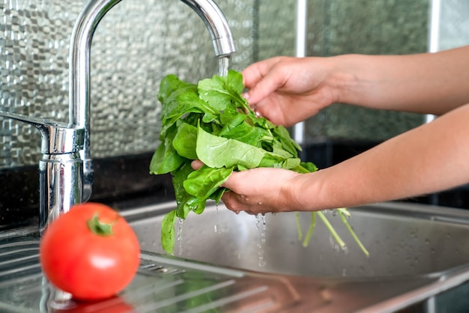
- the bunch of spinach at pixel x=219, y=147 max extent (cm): 27.5
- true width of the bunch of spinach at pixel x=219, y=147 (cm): 17.7
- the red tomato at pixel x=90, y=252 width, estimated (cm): 8.5
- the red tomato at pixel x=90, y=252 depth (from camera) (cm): 96.7
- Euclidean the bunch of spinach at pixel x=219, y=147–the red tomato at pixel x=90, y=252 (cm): 23.3
